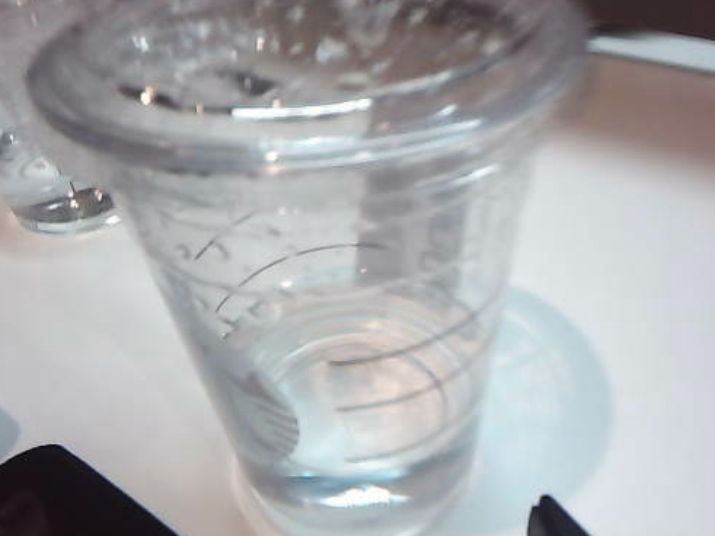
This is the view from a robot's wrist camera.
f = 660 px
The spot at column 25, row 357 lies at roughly 23.5 cm from the camera.
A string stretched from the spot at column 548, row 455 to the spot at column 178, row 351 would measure 12.6 cm.
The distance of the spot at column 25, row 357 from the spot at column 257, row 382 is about 8.6 cm.
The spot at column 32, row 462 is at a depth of 19.1 cm.
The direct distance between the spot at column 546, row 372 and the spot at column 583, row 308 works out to 3.5 cm.
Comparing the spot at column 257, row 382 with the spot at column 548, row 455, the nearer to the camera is the spot at column 548, row 455.
